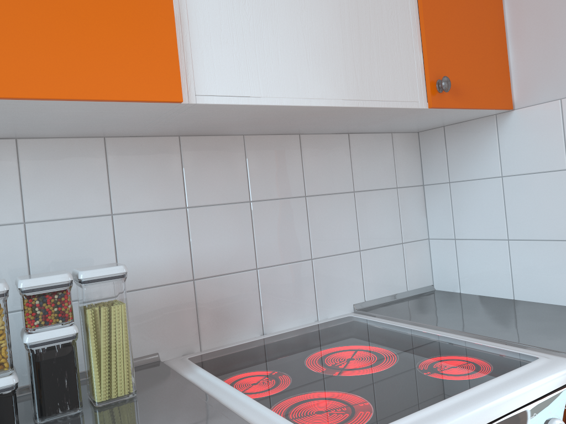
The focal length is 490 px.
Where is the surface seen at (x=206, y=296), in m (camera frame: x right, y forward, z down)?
(-0.16, 1.27, 0.23)

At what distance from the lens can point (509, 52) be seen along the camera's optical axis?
4.56 ft

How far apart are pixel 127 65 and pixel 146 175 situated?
16.2 inches

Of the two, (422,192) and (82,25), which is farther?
(422,192)

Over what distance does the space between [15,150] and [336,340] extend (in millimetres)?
860

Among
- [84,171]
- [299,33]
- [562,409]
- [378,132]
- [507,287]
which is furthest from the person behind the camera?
[378,132]

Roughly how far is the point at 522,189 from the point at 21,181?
4.25 feet

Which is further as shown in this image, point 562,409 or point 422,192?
point 422,192

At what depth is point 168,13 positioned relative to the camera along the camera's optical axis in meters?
0.87

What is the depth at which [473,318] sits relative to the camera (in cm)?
128

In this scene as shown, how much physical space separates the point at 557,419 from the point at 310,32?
87 centimetres

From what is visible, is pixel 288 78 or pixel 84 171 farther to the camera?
pixel 84 171

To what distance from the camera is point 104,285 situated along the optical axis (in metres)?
0.94

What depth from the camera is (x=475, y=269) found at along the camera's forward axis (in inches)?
60.8

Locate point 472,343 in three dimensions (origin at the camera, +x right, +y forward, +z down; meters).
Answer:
(0.45, 1.09, 0.30)

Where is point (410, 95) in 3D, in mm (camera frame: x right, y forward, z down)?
(347, 1192, -270)

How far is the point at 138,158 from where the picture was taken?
3.92 ft

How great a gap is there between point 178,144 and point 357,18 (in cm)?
53

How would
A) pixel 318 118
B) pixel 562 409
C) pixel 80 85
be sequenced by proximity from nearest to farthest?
1. pixel 80 85
2. pixel 562 409
3. pixel 318 118

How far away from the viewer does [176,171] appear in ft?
4.09

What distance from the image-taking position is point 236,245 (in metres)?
1.32

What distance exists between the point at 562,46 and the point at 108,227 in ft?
4.05

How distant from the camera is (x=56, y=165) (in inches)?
43.3
